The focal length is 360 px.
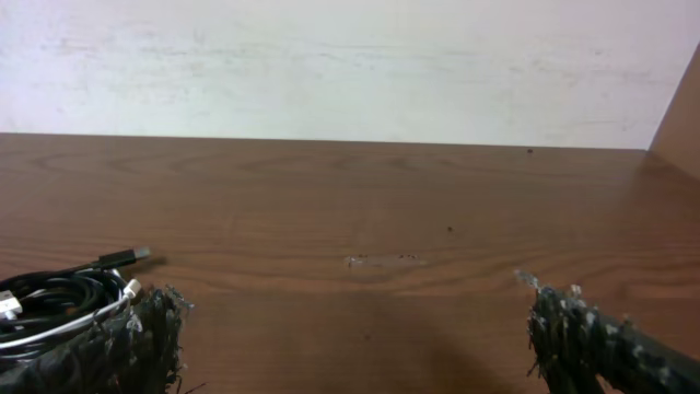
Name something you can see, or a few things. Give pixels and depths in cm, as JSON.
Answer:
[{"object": "wooden side panel", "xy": [681, 109], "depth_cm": 57.9}]

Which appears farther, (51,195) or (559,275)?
(51,195)

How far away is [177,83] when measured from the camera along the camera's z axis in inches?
22.18

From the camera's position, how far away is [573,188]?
0.51 meters

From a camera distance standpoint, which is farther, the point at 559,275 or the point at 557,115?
the point at 557,115

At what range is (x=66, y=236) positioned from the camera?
37.5 cm

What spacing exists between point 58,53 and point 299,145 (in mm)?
392

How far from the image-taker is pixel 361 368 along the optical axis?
0.858 ft

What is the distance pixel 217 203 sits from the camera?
441 millimetres

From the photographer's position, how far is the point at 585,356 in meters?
0.07

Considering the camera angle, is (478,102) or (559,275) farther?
(478,102)

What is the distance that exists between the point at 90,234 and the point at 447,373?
382mm

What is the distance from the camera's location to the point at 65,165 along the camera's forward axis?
50.9 cm

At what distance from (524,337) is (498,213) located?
188 mm

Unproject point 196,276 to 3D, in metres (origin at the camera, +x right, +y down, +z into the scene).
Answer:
(-0.142, 0.077, 0.334)

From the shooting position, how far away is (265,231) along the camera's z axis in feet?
1.30

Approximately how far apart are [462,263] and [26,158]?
62.9 centimetres

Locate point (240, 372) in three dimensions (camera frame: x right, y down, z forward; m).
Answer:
(-0.077, 0.128, 0.255)
